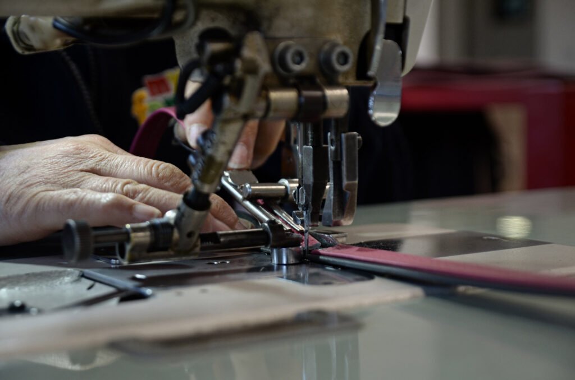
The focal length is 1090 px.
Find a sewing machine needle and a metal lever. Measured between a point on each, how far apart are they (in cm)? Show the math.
Sewing machine needle: at (306, 233), depth ≈ 50.5 cm
Metal lever: at (387, 86), depth ≈ 48.9 cm
Gap in the image plane ≈ 7.6 cm
Depth gap = 50.5 - 48.9 = 1.6 cm
Straight-line distance = √(gap in the image plane² + depth gap²) = √(7.6² + 1.6²) = 7.8 cm
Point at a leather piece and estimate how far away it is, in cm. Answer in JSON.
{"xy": [152, 133], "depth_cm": 60.7}
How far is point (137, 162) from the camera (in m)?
0.54
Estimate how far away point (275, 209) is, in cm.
53.6
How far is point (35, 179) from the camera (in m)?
0.53
